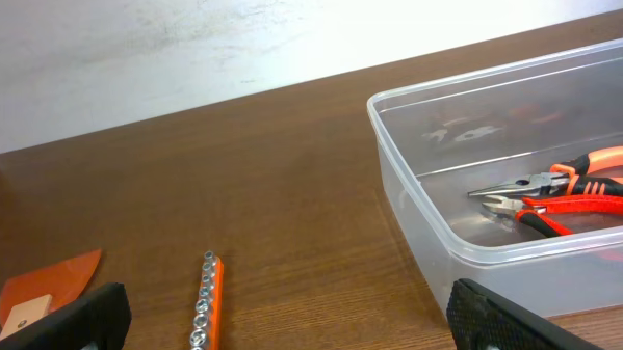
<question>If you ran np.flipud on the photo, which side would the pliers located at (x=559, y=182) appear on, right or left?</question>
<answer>Right.</answer>
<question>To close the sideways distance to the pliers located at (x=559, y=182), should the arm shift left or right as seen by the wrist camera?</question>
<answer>Right.</answer>
